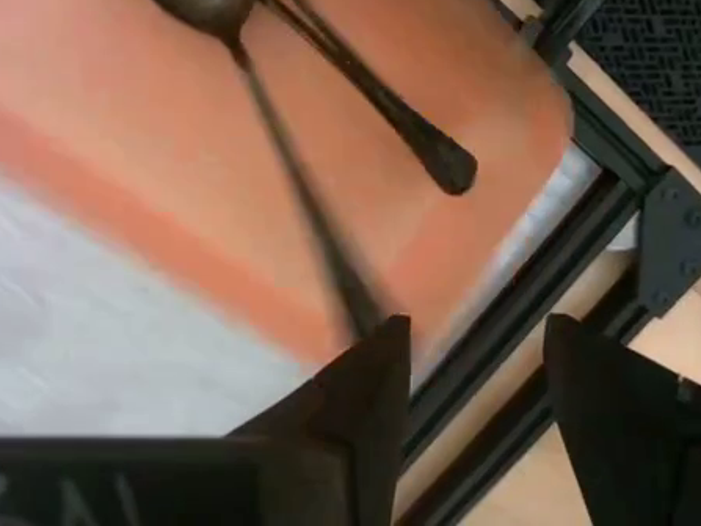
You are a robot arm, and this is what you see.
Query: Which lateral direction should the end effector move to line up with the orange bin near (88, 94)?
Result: left
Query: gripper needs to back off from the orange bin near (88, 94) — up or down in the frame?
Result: down
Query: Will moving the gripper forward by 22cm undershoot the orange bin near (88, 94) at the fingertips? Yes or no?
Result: no
